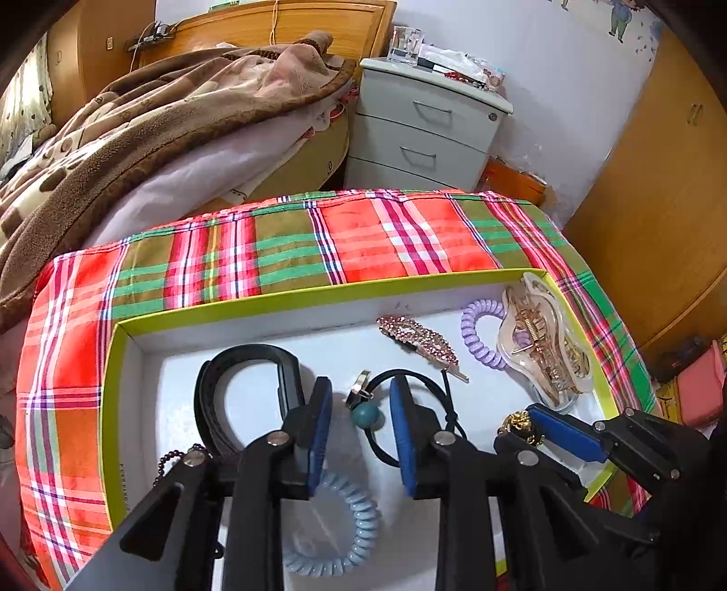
- Need the closer of the surface at (186,104) and the lilac spiral coil to the camera.
= lilac spiral coil
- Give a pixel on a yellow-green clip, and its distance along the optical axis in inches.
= not found
- Could you estimate how far the surface at (153,359) is from the camera (inches)? A rough figure will do. Leave out the unit.
= 5
- Locate the teal bead and estimate the distance from the camera (inches).
= (365,415), 5 in
